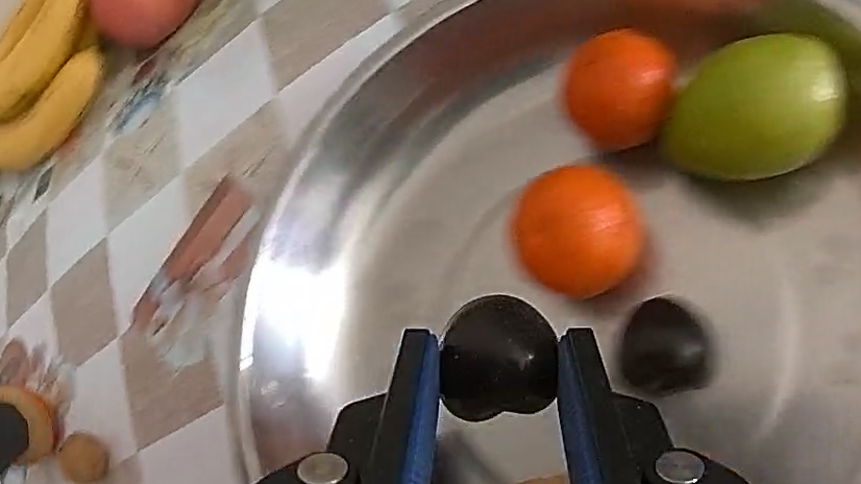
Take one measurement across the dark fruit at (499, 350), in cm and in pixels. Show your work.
Real size ≈ 2.4 cm
Edges: (499, 294), (499, 414)
Size in pixels = 414 - 294 = 120 px
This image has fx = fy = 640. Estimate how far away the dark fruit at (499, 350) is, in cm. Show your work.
Depth = focal length * real size / size in pixels = 640 * 2.4 / 120 = 12.8 cm
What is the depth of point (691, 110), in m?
0.167
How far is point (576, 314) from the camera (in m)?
0.188
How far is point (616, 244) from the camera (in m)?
0.164
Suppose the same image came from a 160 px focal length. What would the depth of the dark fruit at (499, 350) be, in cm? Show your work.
Depth = focal length * real size / size in pixels = 160 * 2.4 / 120 = 3.2 cm
